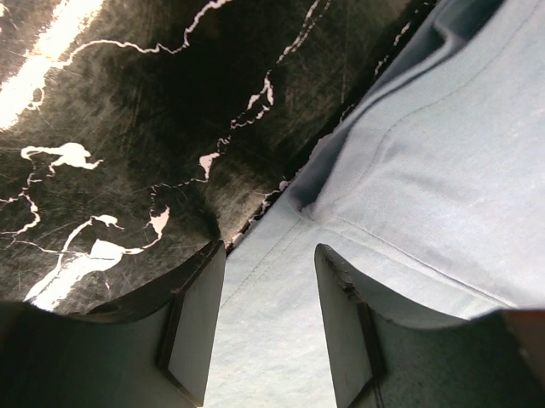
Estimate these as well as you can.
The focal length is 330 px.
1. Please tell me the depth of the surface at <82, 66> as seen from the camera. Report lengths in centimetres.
approximately 10.0 centimetres
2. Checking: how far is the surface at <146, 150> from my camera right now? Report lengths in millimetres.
approximately 120 millimetres
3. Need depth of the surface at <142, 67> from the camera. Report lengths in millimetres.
approximately 104 millimetres
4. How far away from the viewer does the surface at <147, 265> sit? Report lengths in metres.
approximately 0.151 metres
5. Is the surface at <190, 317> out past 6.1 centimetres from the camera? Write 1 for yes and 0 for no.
1
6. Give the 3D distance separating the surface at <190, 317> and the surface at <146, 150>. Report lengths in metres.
approximately 0.064 metres
